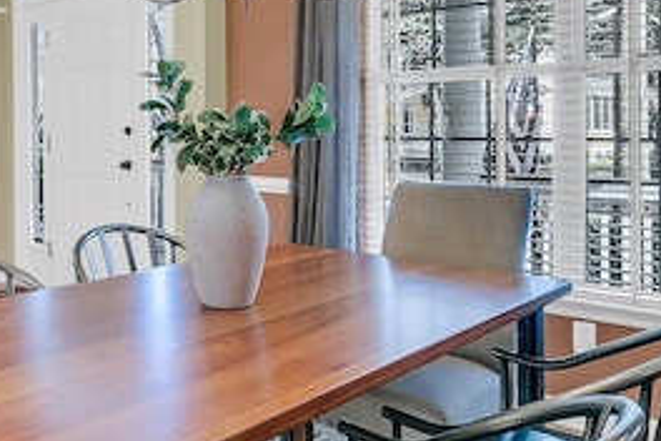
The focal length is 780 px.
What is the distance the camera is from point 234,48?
12.9 feet

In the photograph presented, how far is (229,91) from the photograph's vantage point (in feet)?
13.0

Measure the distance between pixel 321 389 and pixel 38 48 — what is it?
4.40 metres

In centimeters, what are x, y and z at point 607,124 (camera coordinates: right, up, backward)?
(97, 37, -303)

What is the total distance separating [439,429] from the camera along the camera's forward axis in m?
1.45

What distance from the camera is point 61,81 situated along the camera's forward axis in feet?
15.7

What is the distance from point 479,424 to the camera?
4.14 feet

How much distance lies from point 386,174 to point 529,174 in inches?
23.6

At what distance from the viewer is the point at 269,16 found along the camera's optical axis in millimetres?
3758

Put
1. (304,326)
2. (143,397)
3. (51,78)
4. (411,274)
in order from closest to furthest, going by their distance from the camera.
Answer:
(143,397) < (304,326) < (411,274) < (51,78)

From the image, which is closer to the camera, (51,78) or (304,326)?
(304,326)

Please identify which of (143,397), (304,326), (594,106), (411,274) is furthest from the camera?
(594,106)

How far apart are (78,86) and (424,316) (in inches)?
141

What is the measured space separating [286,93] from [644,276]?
167cm

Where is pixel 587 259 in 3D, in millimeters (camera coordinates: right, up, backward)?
(909, -124, -3108)

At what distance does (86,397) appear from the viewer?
1176 millimetres

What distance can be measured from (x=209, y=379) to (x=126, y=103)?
3.49m

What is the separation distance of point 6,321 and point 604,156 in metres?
2.26

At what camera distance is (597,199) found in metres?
3.08

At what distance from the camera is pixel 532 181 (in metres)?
3.22

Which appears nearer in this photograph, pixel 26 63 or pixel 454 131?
pixel 454 131

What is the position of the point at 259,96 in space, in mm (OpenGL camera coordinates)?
(-366, 624, -3842)
